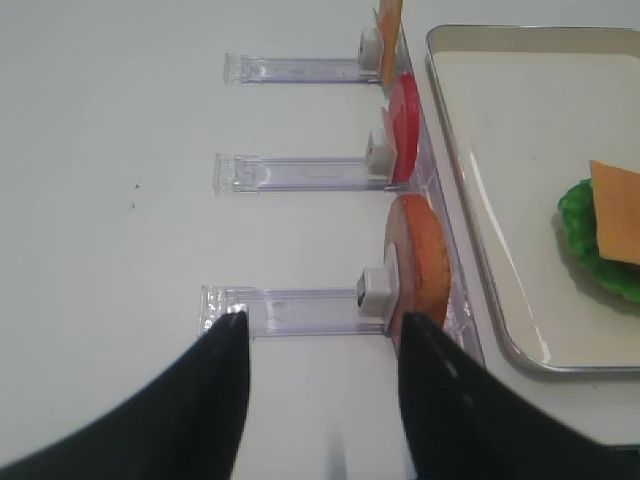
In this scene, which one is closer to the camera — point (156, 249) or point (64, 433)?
point (64, 433)

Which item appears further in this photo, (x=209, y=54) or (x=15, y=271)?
(x=209, y=54)

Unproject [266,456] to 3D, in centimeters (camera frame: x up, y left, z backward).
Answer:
(-13.8, 3.2, -28.7)

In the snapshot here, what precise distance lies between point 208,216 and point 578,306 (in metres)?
0.281

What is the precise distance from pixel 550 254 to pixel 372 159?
15.4cm

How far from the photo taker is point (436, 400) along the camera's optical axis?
8.9 centimetres

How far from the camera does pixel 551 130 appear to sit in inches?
17.93

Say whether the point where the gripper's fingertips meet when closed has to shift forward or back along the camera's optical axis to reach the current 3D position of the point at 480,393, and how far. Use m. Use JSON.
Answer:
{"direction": "back", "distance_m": 0.040}

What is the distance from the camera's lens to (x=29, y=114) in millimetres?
442

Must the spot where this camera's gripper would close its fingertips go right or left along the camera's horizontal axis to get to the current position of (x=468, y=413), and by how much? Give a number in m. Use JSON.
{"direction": "right", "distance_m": 0.021}

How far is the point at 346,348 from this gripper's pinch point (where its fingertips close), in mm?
214

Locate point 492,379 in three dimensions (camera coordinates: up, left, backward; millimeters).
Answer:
(-28, -30, -87)

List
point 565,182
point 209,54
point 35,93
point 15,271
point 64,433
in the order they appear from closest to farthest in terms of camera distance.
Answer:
1. point 64,433
2. point 15,271
3. point 565,182
4. point 35,93
5. point 209,54

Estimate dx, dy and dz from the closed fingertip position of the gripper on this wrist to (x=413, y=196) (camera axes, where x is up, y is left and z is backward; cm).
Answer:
(4.1, -5.4, -17.3)

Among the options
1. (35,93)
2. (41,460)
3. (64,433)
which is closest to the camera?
(41,460)

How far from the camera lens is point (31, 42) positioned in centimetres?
50.3

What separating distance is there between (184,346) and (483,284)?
21.4 cm

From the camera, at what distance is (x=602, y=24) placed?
54.9 centimetres

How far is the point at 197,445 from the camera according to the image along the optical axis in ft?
0.252

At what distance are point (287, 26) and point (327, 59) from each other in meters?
0.070

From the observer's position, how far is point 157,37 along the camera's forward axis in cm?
51.6

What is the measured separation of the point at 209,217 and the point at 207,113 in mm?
119

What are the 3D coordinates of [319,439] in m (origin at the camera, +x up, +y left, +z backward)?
(-0.132, 0.001, -0.293)

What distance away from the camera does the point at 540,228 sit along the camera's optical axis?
39.0 centimetres

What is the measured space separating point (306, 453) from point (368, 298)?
0.097 metres

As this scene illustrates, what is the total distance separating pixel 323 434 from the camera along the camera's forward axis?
29.5 centimetres

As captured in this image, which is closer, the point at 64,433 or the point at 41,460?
the point at 41,460
